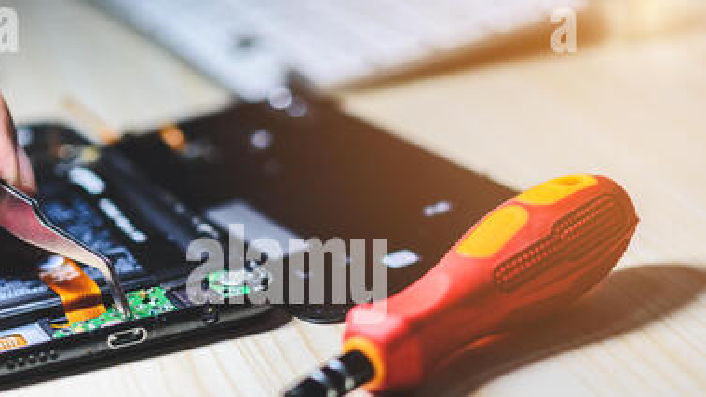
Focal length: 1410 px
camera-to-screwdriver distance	14.2 in.
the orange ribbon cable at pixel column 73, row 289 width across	0.4 in.
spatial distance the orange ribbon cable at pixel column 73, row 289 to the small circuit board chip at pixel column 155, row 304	0.9 in.
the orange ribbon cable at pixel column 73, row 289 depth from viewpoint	15.1 in.
